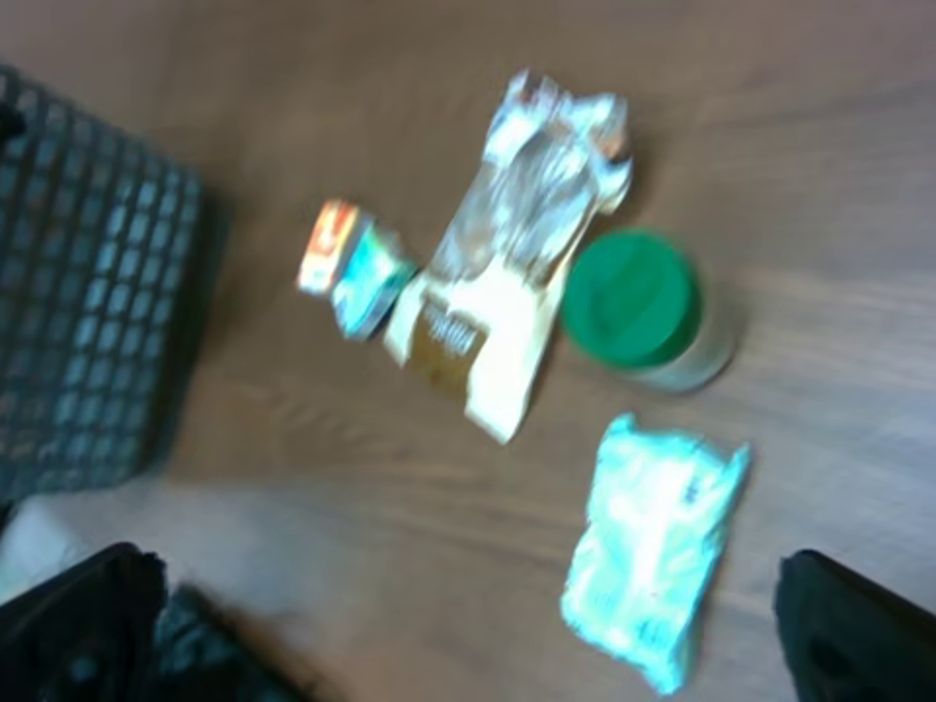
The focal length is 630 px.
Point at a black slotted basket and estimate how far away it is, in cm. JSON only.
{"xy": [32, 270], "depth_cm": 53.7}
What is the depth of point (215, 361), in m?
0.67
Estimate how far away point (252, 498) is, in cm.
57.7
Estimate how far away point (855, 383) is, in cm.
31.1
